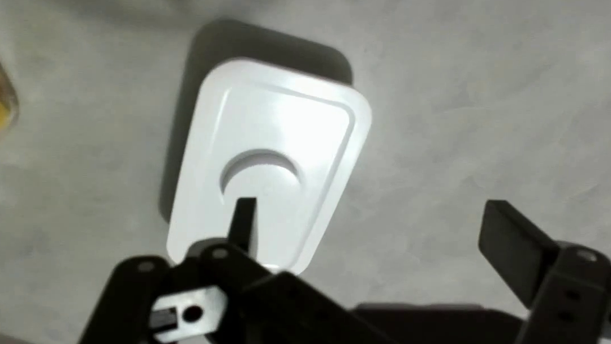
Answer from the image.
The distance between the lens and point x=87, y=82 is 25.0 cm.
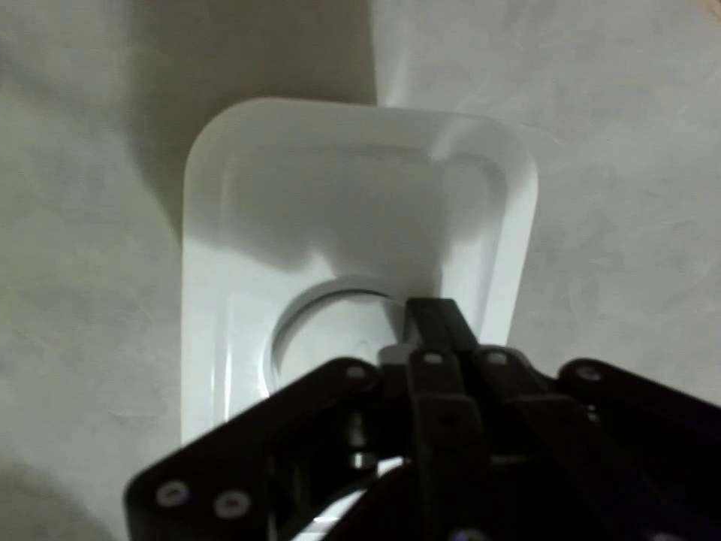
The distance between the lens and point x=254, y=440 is 9.6 cm.
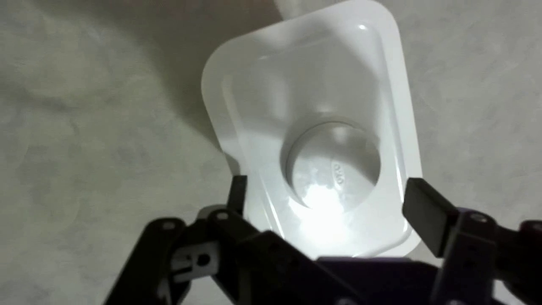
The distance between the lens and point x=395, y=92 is 16.5 cm.
